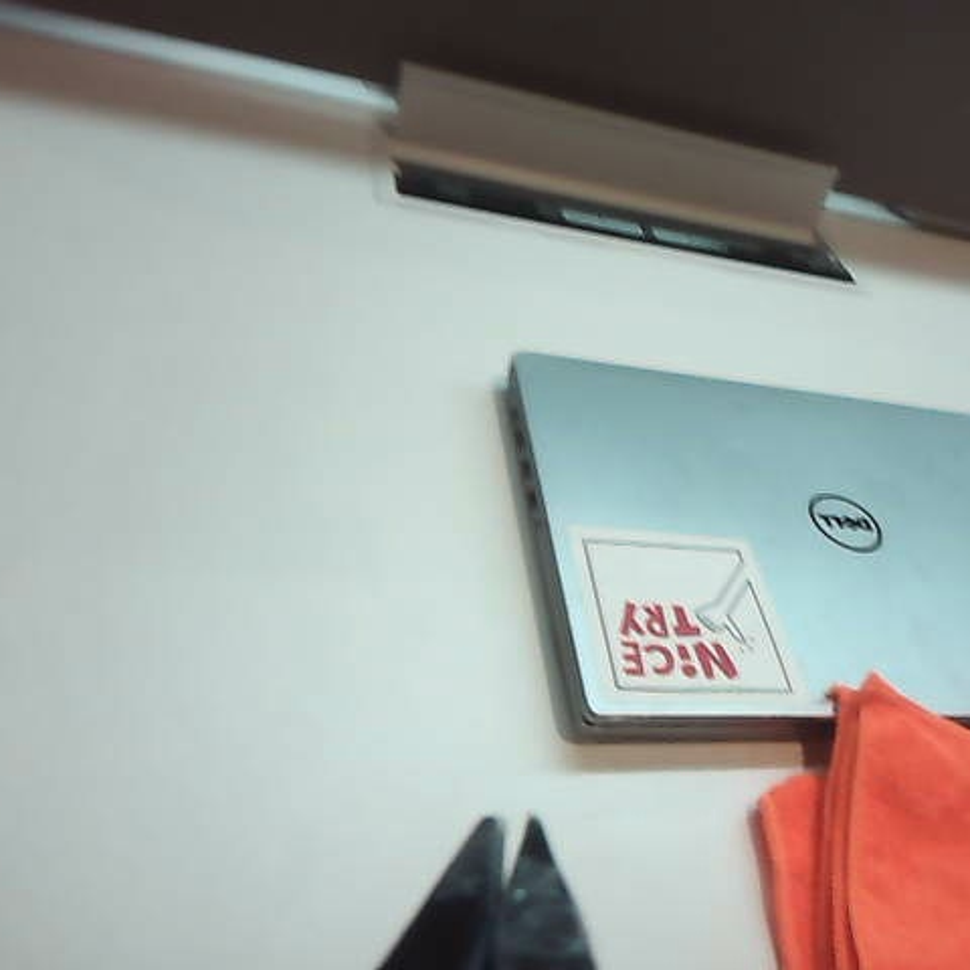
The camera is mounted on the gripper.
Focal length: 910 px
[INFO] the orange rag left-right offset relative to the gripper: 0.14 m right
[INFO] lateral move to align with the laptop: 0.08 m right
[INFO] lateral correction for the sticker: right
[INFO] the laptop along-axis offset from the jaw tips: 0.30 m
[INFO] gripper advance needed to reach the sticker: 0.24 m
